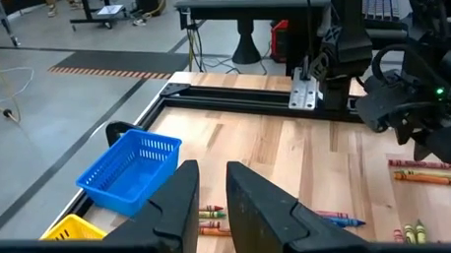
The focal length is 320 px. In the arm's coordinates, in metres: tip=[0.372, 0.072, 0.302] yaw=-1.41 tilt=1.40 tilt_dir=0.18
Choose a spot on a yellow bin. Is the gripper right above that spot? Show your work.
Yellow bin: pixel (73, 228)
Going straight down, the gripper lands: below the picture
Offset right in the picture ≈ -0.192 m
Offset up in the picture ≈ 0.215 m
Picture right, in the arm's axes = (cos(yaw), sin(yaw)) = (cos(-1.41), sin(-1.41)) = (0.160, -0.987)
Picture up, in the arm's axes = (-sin(yaw), cos(yaw)) = (0.987, 0.160)
Move = offset right × picture right + offset up × picture up = -0.192 × (0.160, -0.987) + 0.215 × (0.987, 0.160) = (0.181, 0.224) m
Target = tip + move = (0.372, 0.072) + (0.181, 0.224) = (0.553, 0.296) m
Length of the move = √(0.181² + 0.224²) = 0.288 m
Lined up (within 0.02 m)? 0.288 ≥ 0.02, so no
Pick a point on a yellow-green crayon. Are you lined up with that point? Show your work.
Yellow-green crayon: pixel (410, 232)
Going straight down, the gripper lands: below the picture
Offset right in the picture ≈ 0.251 m
Offset up in the picture ≈ 0.195 m
Picture right, in the arm's axes = (cos(yaw), sin(yaw)) = (cos(-1.41), sin(-1.41)) = (0.160, -0.987)
Picture up, in the arm's axes = (-sin(yaw), cos(yaw)) = (0.987, 0.160)
Move = offset right × picture right + offset up × picture up = 0.251 × (0.160, -0.987) + 0.195 × (0.987, 0.160) = (0.233, -0.217) m
Target = tip + move = (0.372, 0.072) + (0.233, -0.217) = (0.605, -0.145) m
Length of the move = √(0.233² + (-0.217)²) = 0.318 m
Lined up (within 0.02 m)? 0.318 ≥ 0.02, so no
